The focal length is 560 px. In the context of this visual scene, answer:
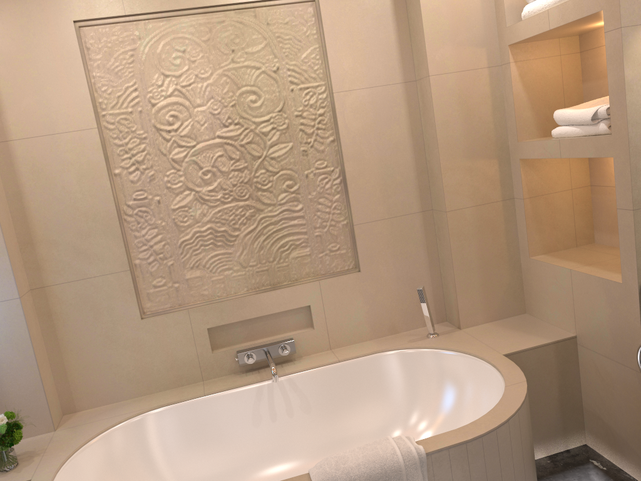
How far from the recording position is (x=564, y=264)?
2515 millimetres

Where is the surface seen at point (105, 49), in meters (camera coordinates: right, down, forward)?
(-0.93, -0.83, 2.40)

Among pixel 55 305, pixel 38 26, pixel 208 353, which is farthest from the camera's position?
pixel 208 353

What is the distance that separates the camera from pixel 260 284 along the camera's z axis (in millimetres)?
2691

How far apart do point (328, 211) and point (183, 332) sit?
899mm

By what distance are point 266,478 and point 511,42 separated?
7.35ft

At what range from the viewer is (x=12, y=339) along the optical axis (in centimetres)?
230

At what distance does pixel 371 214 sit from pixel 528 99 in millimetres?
910

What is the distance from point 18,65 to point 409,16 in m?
1.74

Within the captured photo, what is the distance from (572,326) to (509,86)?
1142 millimetres

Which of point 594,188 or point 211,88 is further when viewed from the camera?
point 594,188

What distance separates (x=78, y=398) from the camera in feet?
8.33

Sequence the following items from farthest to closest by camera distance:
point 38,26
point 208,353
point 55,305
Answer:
point 208,353
point 55,305
point 38,26

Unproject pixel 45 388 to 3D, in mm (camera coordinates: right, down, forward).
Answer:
(-1173, 631, 2368)

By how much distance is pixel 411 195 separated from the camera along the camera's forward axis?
2782 mm

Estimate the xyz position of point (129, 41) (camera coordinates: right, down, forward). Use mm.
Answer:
(-831, -864, 2414)

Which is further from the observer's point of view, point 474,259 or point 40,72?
point 474,259

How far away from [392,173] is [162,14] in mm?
1277

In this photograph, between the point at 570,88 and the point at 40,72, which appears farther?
the point at 570,88

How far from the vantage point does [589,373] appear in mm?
2447

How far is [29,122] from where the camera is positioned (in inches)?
92.2

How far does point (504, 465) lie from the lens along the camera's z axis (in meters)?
1.90

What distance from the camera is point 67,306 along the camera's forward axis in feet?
8.12
